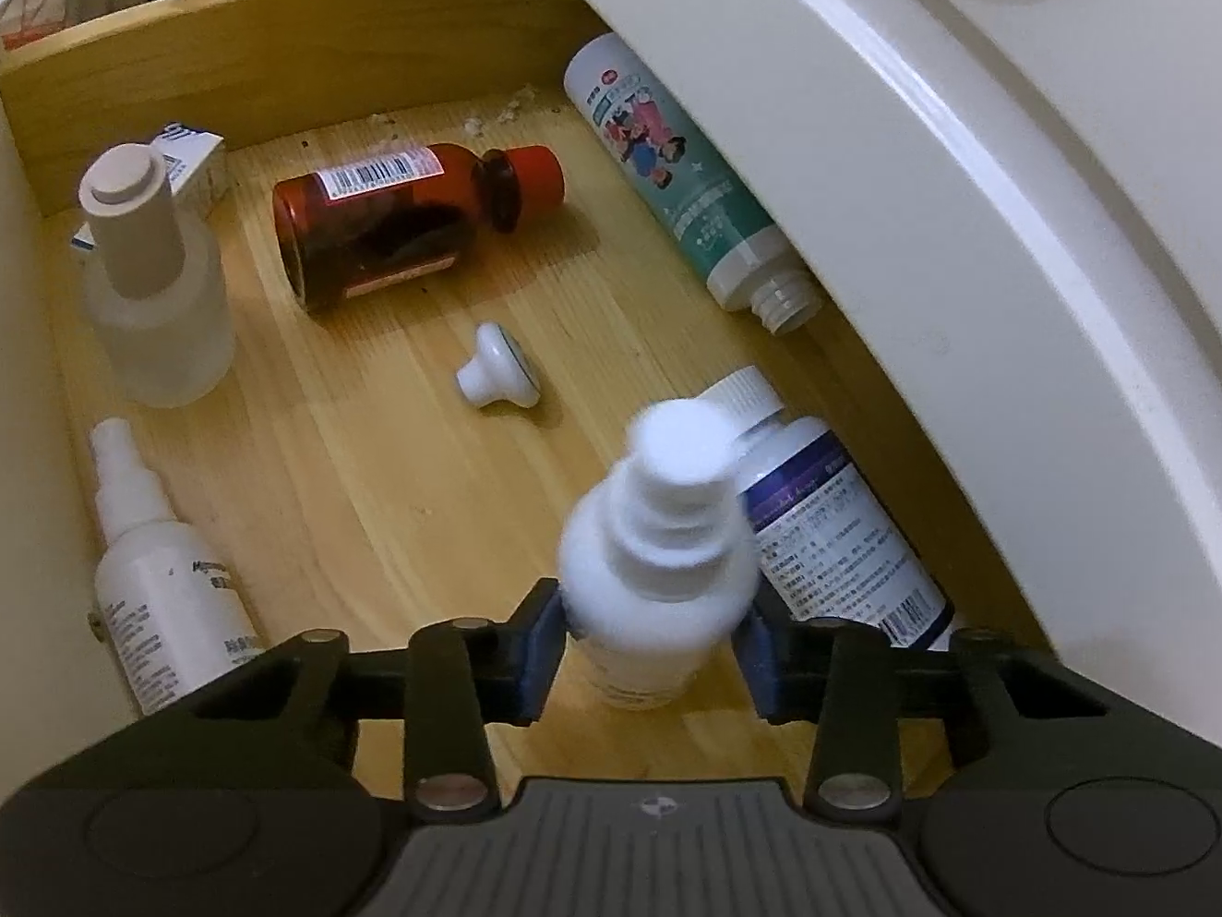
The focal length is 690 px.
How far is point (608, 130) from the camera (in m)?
0.274
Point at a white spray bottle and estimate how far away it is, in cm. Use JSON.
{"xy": [651, 574], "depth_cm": 10.1}
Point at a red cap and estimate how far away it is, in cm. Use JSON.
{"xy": [536, 181], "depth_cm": 23.2}
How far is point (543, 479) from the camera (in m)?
0.215
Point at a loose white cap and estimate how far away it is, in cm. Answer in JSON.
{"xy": [498, 367], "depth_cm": 20.8}
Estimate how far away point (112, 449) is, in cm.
14.6
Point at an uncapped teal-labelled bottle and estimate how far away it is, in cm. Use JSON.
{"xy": [678, 177], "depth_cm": 25.7}
